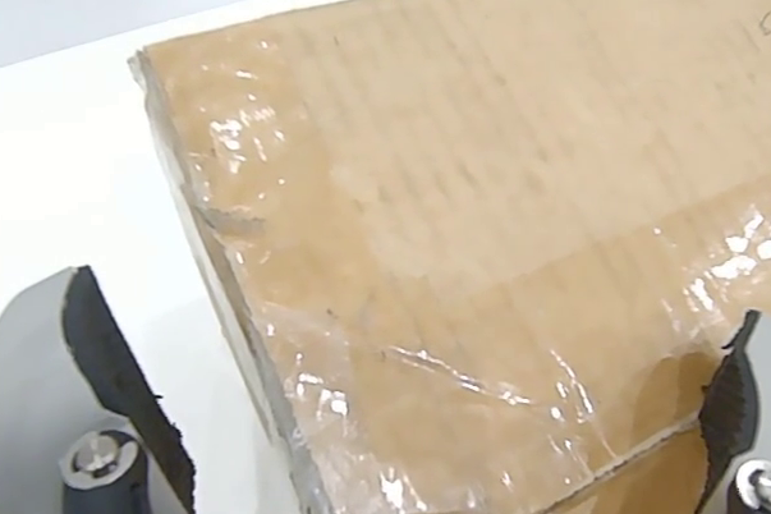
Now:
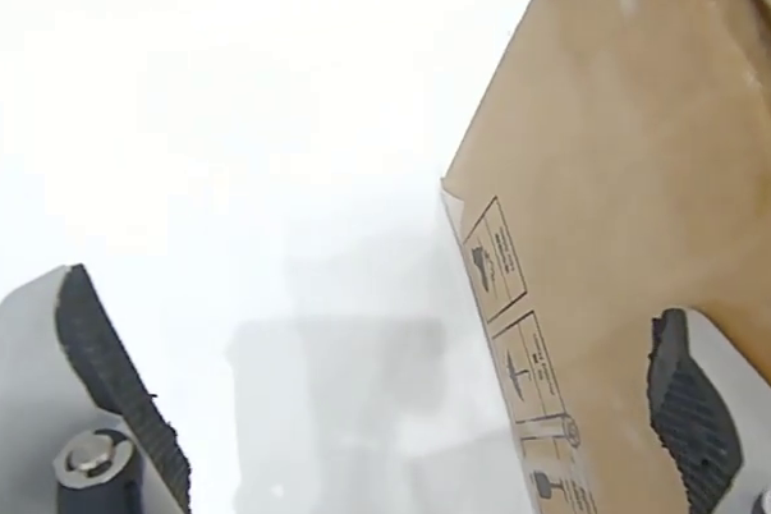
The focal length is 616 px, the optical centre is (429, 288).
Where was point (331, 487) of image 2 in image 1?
hidden
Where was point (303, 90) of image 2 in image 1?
hidden
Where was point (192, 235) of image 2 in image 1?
[192, 292]
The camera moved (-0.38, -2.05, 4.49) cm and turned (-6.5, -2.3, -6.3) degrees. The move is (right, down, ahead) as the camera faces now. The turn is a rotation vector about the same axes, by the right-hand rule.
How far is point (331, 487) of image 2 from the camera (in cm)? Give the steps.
Match in image 1: hidden, so can't triangulate
Estimated depth ≈ 21.4 cm
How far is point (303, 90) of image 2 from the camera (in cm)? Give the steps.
Match in image 1: hidden, so can't triangulate
Estimated depth ≈ 25.5 cm
